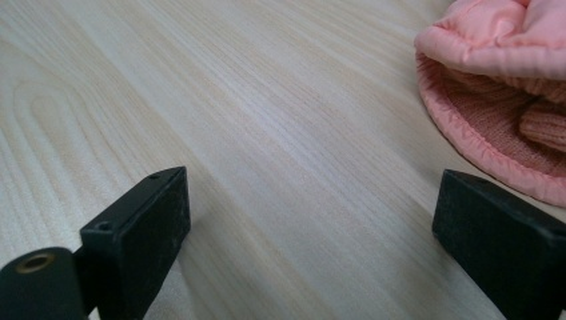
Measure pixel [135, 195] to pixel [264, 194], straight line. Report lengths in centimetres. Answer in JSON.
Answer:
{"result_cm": 4.9}
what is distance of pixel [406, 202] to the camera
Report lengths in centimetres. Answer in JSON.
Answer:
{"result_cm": 10.5}
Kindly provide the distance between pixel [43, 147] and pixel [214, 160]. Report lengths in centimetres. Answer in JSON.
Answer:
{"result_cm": 7.1}
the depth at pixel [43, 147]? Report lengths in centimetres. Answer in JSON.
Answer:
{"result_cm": 11.7}
